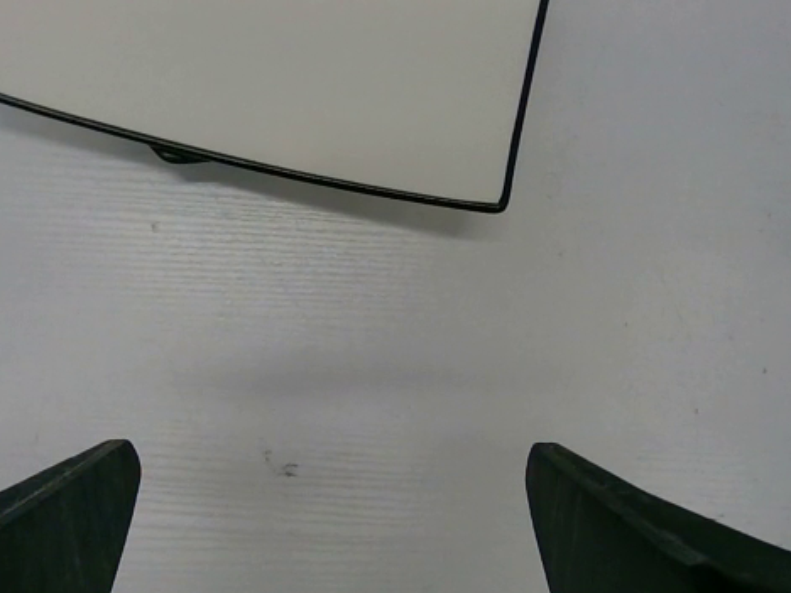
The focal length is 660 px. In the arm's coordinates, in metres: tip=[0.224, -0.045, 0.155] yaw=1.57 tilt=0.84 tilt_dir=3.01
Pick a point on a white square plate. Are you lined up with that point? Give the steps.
White square plate: pixel (245, 65)
Going straight down, the gripper lands at: (298, 399)
Gap right in the picture ≈ -0.022 m
Gap up in the picture ≈ 0.127 m
Picture right, in the arm's axes = (cos(yaw), sin(yaw)) = (cos(1.57), sin(1.57)) = (0.001, 1.000)
Picture up, in the arm's axes = (-sin(yaw), cos(yaw)) = (-1.000, 0.001)
Move = gap right × picture right + gap up × picture up = -0.022 × (0.001, 1.000) + 0.127 × (-1.000, 0.001) = (-0.127, -0.022) m
Goal = tip + move = (0.224, -0.045) + (-0.127, -0.022) = (0.097, -0.067) m
Length of the move = √((-0.127)² + (-0.022)²) = 0.129 m
Lined up (within 0.02 m)? 0.129 ≥ 0.02, so no
